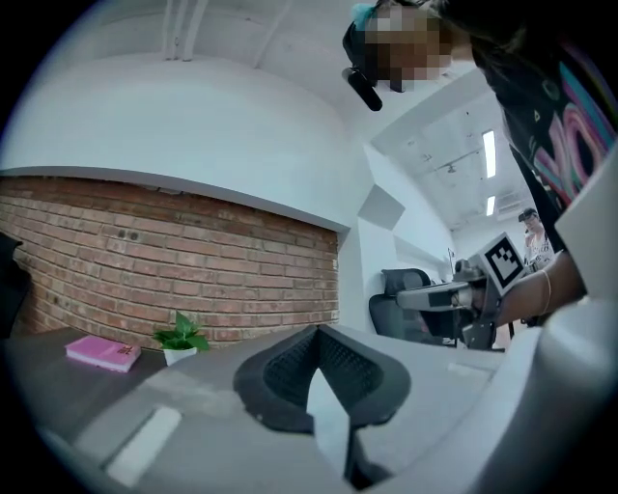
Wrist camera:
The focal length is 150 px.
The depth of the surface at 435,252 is 166.8 cm.
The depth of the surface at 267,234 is 71.1 cm.
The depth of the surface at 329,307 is 80.5 cm.
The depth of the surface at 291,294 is 70.2 cm.
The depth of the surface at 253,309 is 59.1 cm.
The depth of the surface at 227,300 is 54.3 cm.
